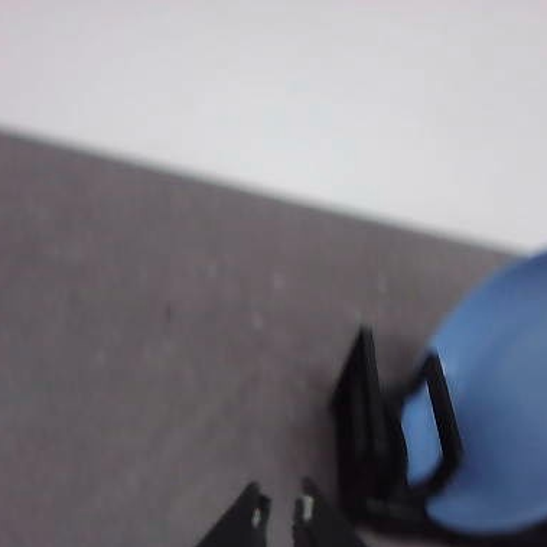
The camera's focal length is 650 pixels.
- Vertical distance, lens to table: 0.335 meters
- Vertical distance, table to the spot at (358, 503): 0.026 meters
